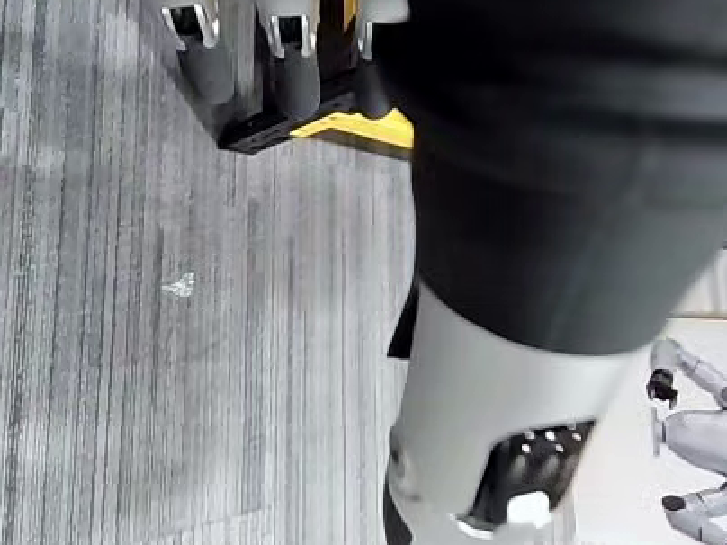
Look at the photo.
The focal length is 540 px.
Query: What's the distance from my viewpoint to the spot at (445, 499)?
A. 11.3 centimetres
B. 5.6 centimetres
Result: A
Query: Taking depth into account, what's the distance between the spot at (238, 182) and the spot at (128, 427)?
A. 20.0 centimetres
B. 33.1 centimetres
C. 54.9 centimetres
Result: B
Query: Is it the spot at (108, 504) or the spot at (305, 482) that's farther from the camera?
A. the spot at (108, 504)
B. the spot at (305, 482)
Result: B
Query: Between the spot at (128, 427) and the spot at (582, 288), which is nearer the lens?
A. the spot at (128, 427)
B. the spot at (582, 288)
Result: B
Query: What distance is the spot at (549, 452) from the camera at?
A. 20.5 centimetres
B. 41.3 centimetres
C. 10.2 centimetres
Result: C
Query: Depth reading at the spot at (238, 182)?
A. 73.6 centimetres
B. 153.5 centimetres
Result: A
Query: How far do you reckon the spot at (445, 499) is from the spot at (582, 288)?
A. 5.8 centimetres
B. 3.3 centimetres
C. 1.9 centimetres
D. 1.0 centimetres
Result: A
